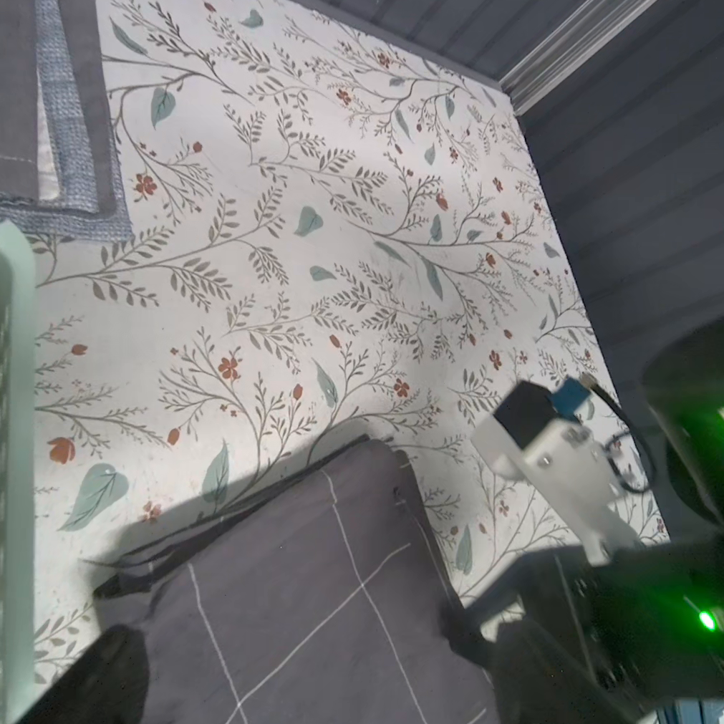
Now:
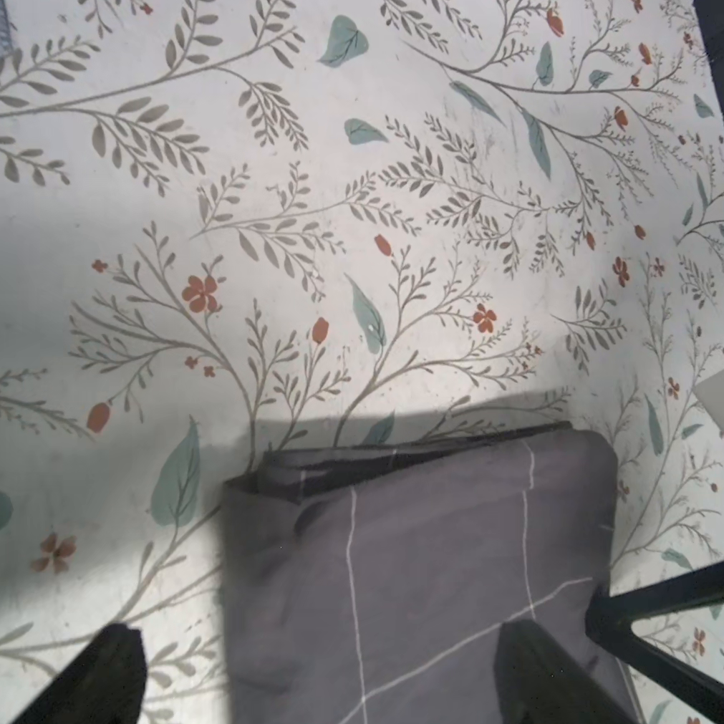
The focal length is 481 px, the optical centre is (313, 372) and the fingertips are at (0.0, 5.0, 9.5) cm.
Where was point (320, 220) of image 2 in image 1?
[296, 326]
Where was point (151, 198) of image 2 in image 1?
[201, 313]
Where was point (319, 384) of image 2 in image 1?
[298, 424]
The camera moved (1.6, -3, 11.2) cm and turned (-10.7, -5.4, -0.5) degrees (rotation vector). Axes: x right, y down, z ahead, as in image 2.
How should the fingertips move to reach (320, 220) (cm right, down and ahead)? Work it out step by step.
Same point in image 1: (296, 326)
Lens distortion: small
With the camera's turn undone = (296, 326) rotated by (10.7, 5.4, 0.5) degrees = (343, 232)
Disparity in x = 343 - 320 = 23 px
Pixels from centre = 343 - 313 = 30 px
Depth = (focal length * move right - pixels from centre * move ahead) / disparity = (481 * 1.6 - 30 * 11.2) / 23 = (769.6 - 336) / 23 = 433.6 / 23 = 18.9 cm
Right of the camera: about 0.3 cm
Down from the camera: about -5.6 cm
Offset = (right, down, depth) - fingertips = (0.3, -5.6, 18.9) - (0.0, 5.0, 9.5) = (0.3, -10.6, 9.4) cm
Between the fingers? no
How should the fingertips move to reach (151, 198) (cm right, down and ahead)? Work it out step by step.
Same point in image 1: (201, 313)
Lens distortion: small
With the camera's turn undone = (201, 313) rotated by (10.7, 5.4, 0.5) degrees = (245, 220)
Disparity in x = 245 - 151 = 94 px
Pixels from centre = 245 - 313 = -68 px
Depth = (focal length * move right - pixels from centre * move ahead) / disparity = (481 * 1.6 - (-68) * 11.2) / 94 = (769.6 - (-761.6)) / 94 = 1531.2 / 94 = 16.3 cm
Right of the camera: about -5.5 cm
Down from the camera: about -5.5 cm
Offset = (right, down, depth) - fingertips = (-5.5, -5.5, 16.3) - (0.0, 5.0, 9.5) = (-5.5, -10.5, 6.8) cm
Between the fingers? no
